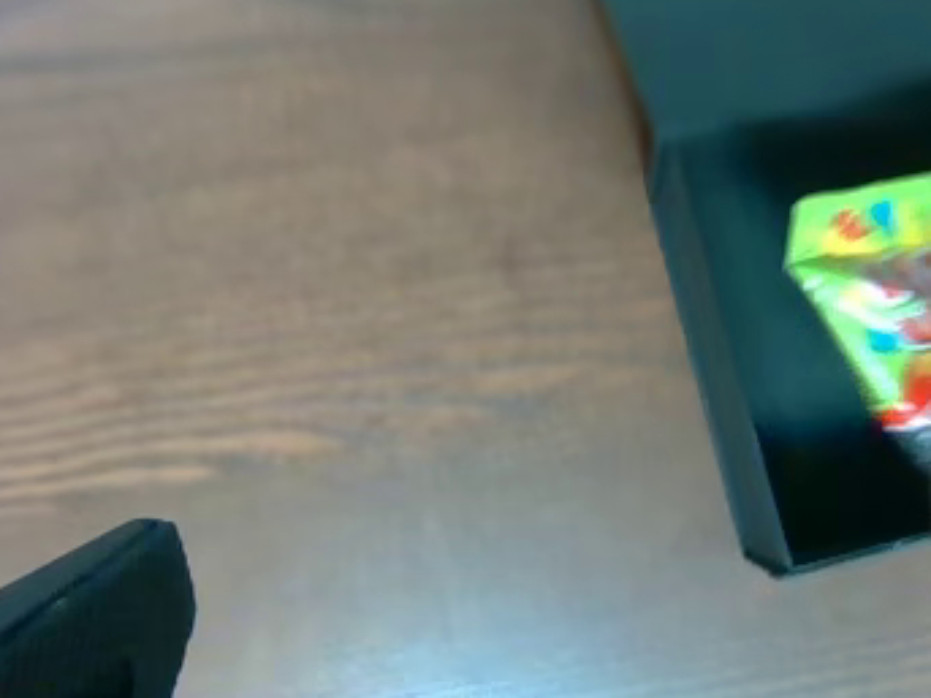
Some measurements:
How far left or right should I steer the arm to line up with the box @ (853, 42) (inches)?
right 4.7
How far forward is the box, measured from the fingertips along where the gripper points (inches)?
12.8
